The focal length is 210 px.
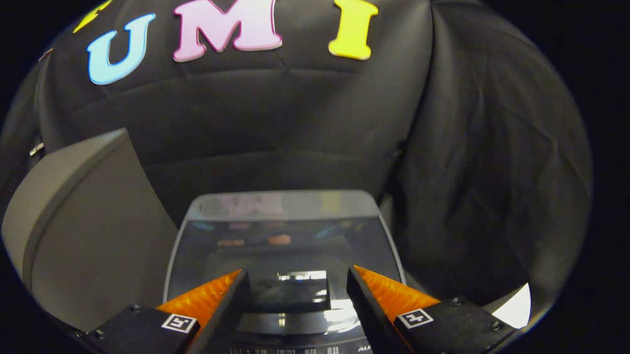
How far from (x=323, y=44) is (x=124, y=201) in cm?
69.9

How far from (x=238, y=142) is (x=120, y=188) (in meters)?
0.514

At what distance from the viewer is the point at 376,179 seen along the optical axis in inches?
35.13

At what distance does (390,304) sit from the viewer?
88 millimetres

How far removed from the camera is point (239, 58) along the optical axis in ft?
1.666

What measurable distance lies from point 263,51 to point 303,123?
0.315 metres

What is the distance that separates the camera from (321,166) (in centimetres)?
79.5

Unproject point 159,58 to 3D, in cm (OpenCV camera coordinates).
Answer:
(-48.6, -46.3, 41.2)

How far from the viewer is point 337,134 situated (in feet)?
2.400

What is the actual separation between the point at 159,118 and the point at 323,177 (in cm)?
67.7

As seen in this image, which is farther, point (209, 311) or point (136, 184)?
point (136, 184)

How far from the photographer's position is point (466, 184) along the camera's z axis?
1.830ft

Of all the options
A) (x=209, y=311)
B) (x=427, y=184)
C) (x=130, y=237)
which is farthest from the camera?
(x=427, y=184)

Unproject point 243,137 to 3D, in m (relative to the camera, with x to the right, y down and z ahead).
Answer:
(-0.240, -0.159, 0.661)

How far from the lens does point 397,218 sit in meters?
0.847

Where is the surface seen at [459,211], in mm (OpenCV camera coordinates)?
(503, 126, 578)

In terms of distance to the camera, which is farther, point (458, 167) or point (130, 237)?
point (458, 167)

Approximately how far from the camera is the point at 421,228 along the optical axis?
71.8 cm

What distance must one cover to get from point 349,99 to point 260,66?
1.048 ft

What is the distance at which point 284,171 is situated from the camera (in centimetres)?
77.0

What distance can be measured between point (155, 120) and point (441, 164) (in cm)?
102.8

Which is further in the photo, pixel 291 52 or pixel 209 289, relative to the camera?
pixel 291 52

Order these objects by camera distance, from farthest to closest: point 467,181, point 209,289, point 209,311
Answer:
point 467,181, point 209,289, point 209,311
